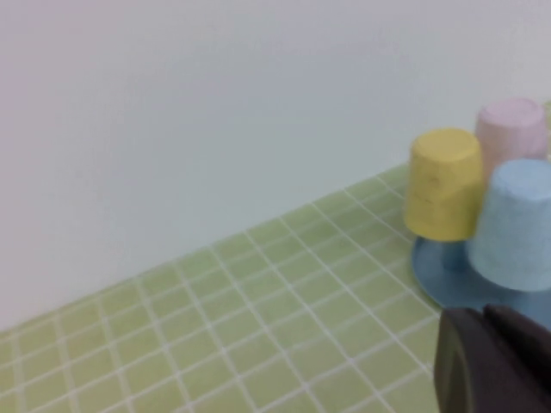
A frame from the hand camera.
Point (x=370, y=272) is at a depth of 55.7 cm.
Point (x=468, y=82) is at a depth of 72.0 cm.
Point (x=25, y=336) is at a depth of 56.6 cm.
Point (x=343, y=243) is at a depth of 60.2 cm.
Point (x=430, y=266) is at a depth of 54.2 cm.
